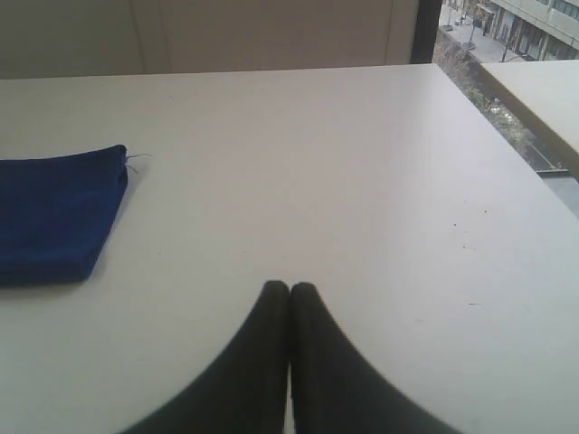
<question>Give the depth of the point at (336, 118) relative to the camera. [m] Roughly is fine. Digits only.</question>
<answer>0.56</answer>
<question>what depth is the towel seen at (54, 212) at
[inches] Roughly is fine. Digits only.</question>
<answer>16</answer>
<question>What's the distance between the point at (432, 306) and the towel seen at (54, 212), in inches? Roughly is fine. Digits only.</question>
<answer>13</answer>
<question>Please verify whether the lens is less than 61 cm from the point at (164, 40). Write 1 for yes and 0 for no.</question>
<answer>0</answer>
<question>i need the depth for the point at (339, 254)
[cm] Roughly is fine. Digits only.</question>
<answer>36</answer>
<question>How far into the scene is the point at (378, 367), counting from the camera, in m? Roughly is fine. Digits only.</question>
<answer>0.28</answer>
